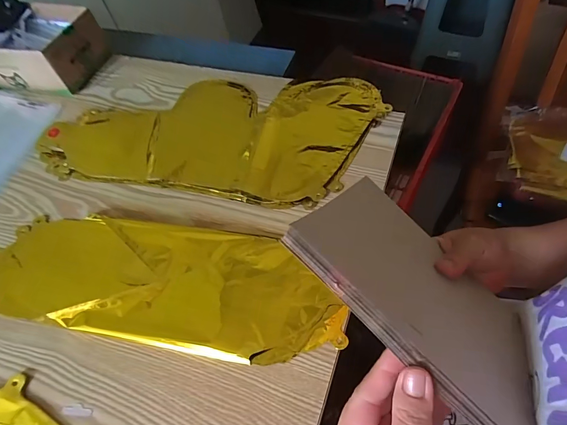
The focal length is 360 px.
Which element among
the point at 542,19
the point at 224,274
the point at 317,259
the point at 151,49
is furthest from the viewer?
the point at 542,19

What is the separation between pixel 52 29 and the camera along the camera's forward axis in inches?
26.25

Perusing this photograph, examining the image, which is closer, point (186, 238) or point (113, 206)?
point (186, 238)

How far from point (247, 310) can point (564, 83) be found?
891mm

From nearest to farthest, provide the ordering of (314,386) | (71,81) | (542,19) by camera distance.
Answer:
(314,386), (71,81), (542,19)

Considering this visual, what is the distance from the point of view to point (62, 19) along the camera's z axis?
667 mm

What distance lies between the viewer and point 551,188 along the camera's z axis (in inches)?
26.78

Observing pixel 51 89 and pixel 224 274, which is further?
pixel 51 89

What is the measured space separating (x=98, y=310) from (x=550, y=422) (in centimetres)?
38.4

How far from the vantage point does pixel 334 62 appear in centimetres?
98.8

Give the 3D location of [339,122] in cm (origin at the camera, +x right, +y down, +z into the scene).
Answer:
(7.8, -11.9, 48.4)

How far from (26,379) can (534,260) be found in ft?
1.626

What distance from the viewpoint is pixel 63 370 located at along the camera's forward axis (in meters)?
0.356

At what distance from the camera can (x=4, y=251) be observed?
45.5 cm

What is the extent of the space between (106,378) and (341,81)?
1.558ft

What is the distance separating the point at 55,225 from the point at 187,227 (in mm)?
172

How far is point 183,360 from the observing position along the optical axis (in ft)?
1.108

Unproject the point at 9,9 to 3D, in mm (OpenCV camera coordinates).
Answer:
(-442, -328, 668)

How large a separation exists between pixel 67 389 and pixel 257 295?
19.3cm

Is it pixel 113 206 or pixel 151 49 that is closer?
pixel 113 206

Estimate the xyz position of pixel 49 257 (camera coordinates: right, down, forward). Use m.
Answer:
(-0.262, 0.054, 0.435)

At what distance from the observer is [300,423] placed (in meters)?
0.286

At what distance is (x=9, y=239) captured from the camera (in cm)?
46.5
